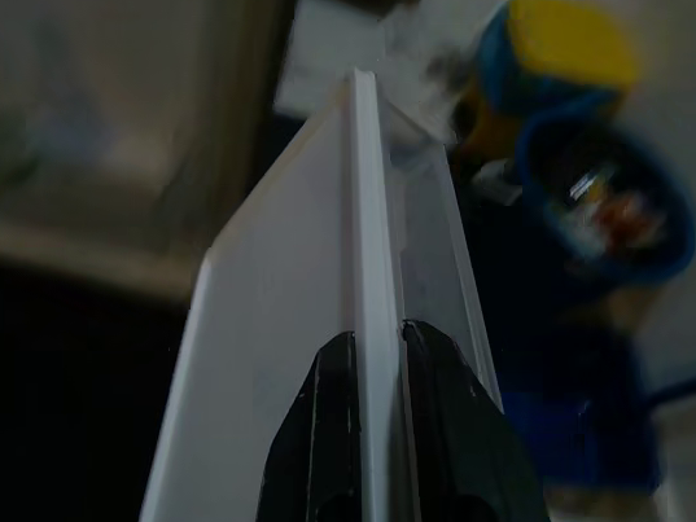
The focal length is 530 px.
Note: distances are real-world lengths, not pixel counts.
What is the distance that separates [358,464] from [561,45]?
96.1cm

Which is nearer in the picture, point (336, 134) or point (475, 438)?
point (475, 438)

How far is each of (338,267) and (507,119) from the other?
0.863 meters

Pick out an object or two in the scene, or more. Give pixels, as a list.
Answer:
- flat white box (296, 364)

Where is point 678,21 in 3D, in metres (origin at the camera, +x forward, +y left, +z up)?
(0.883, -0.557, 0.405)

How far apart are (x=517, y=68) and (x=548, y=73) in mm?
50

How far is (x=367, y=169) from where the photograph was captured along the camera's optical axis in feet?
0.481

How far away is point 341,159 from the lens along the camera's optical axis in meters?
0.174

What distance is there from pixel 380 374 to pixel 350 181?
0.248 ft

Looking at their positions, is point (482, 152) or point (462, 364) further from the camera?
point (482, 152)

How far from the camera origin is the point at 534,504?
0.225ft

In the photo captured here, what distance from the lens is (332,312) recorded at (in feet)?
0.466

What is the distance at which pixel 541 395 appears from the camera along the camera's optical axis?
2.875 ft

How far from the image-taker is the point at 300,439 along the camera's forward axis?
79mm

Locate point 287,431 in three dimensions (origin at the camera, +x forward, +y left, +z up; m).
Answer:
(0.082, 0.009, -0.026)

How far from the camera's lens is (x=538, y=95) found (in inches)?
34.49

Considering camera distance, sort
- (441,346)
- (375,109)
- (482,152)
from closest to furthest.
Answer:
(441,346) < (375,109) < (482,152)

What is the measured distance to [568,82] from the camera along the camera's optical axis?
0.863 metres
